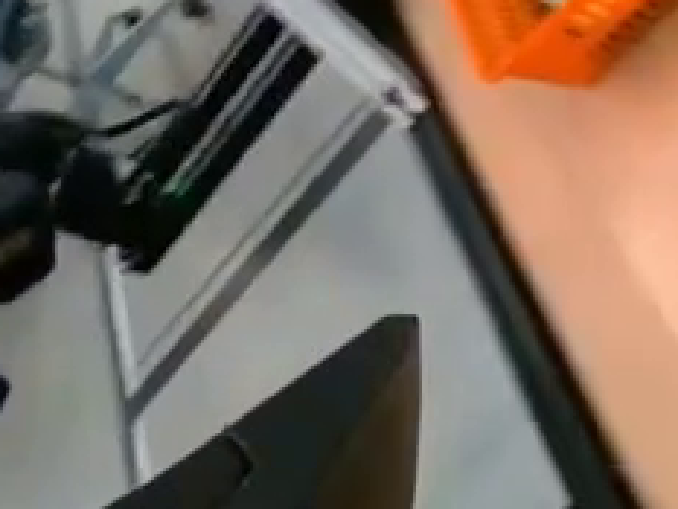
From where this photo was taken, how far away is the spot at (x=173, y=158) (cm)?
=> 70.0 cm
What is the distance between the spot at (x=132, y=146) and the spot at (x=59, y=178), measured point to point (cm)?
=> 7.0 cm
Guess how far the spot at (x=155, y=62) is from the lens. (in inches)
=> 111.9 in
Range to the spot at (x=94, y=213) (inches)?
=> 27.1 in
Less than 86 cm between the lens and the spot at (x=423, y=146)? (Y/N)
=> Y
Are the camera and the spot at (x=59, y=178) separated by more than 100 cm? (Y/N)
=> N
